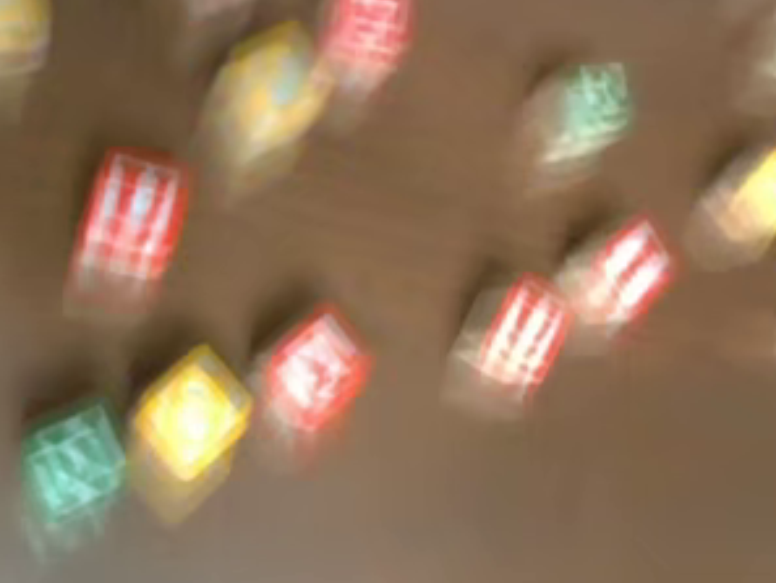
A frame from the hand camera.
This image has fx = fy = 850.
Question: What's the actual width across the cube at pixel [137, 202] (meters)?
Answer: Approx. 0.032m

